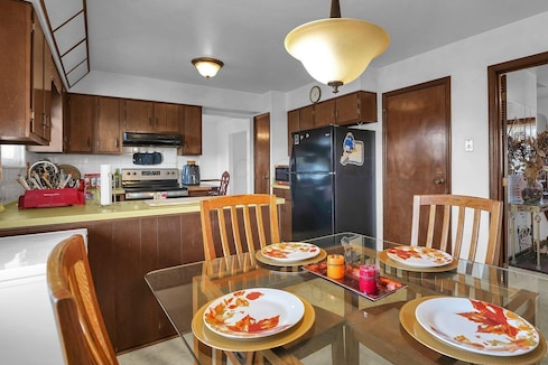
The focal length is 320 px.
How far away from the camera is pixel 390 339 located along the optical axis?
83cm

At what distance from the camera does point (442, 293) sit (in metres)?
1.08

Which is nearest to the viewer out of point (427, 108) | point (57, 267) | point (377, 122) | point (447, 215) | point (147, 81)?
point (57, 267)

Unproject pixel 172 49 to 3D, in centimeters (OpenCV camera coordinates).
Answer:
(-103, -137, 332)

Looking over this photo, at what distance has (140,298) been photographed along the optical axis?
2069 mm

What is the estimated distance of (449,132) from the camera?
289cm

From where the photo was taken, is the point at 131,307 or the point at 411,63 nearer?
the point at 131,307

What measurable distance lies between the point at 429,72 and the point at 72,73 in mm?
3802

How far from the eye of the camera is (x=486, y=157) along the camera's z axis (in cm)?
261

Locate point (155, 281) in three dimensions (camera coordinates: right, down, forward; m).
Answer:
(-0.44, 0.37, 1.28)

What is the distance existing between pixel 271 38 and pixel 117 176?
299 cm

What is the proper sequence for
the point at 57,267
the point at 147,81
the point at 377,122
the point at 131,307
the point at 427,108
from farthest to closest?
the point at 147,81 → the point at 377,122 → the point at 427,108 → the point at 131,307 → the point at 57,267

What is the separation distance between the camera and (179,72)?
4101 millimetres

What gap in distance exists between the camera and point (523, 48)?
2.35 meters

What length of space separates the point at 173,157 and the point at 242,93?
1.46m

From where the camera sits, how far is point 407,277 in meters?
1.25

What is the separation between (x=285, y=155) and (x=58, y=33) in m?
3.17

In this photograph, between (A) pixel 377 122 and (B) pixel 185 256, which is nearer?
(B) pixel 185 256

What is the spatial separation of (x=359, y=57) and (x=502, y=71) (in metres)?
2.17

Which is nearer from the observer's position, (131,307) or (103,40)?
(131,307)

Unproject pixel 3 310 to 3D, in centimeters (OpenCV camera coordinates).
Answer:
(-101, 48, 133)

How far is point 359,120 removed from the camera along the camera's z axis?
3.65 m

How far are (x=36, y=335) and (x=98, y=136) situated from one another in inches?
132
